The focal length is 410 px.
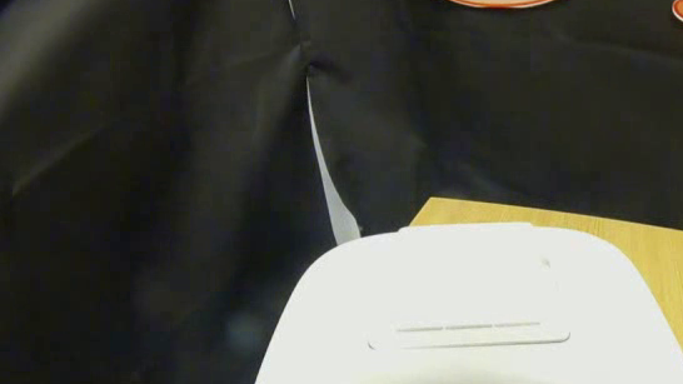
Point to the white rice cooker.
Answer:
[470,333]

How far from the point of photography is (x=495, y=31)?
21.50 inches

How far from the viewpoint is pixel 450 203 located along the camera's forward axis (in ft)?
2.248

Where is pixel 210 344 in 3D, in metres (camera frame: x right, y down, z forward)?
(-0.272, 0.301, 0.698)

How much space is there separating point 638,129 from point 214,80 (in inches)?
26.56

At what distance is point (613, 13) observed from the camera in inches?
16.80

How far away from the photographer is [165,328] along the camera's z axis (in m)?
0.617

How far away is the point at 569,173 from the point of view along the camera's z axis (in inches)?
23.13

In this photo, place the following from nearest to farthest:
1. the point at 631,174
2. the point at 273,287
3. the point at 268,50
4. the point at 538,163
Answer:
the point at 631,174, the point at 538,163, the point at 268,50, the point at 273,287

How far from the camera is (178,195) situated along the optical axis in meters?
0.611

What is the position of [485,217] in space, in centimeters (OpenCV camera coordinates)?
(23.4, 4.4, 62.2)

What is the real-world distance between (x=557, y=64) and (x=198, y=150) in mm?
565

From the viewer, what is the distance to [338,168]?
86.3cm

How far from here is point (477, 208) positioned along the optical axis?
651 mm

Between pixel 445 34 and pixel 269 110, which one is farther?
pixel 269 110

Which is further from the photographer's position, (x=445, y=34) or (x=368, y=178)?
(x=368, y=178)

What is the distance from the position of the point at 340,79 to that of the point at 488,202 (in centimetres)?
38.6

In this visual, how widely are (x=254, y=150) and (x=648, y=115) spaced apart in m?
0.652
